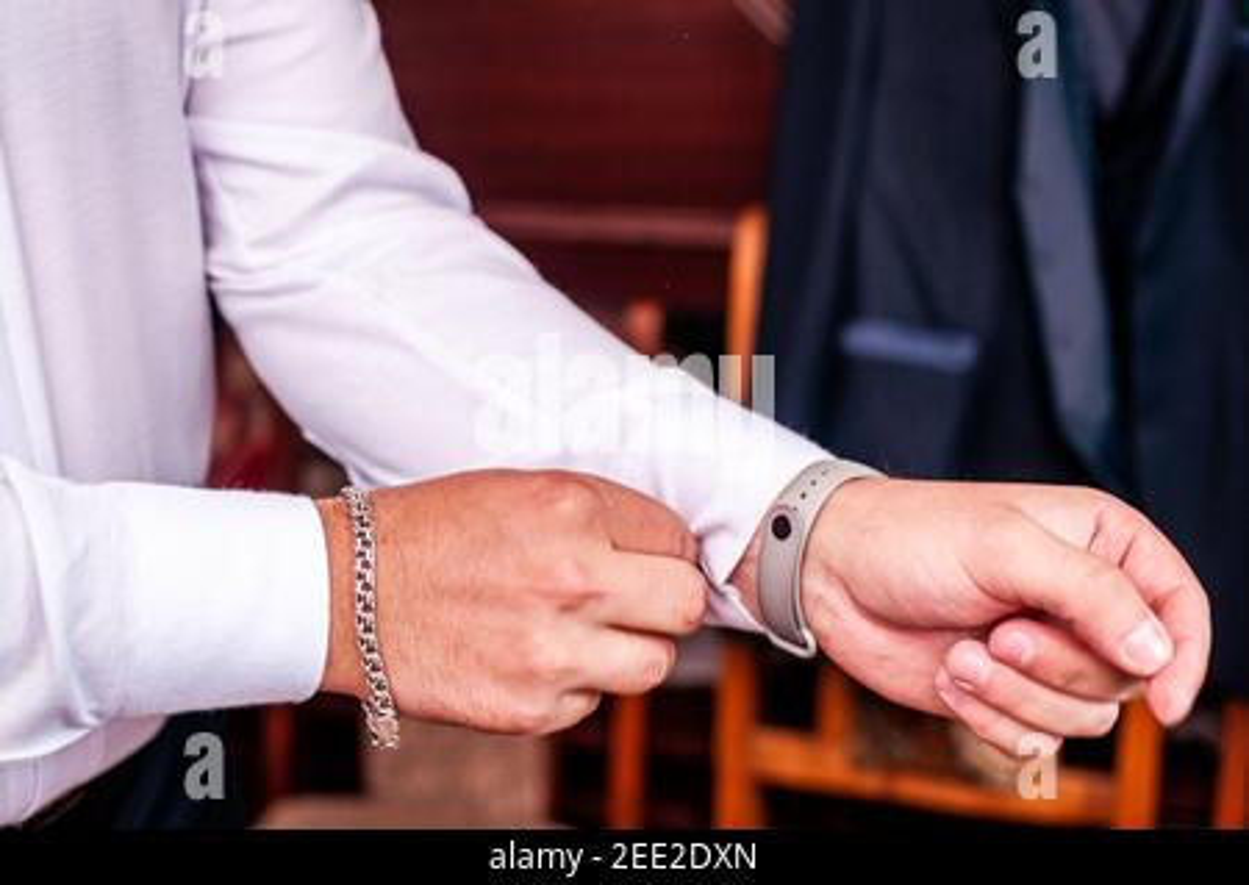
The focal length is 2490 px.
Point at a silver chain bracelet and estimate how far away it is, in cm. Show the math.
Location: (367, 622)
Endpoints: (353, 486), (384, 747)
Size in pixels = sqrt((384 - 353)**2 + (747 - 486)**2) = 263 px
Actual size ~ 7.5 cm
Distance from the camera = focal length * actual size / size in pixels = 2490 * 7.5 / 263 = 71.0 cm
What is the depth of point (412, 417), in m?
0.840
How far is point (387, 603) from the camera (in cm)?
70.5
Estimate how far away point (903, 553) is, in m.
0.742
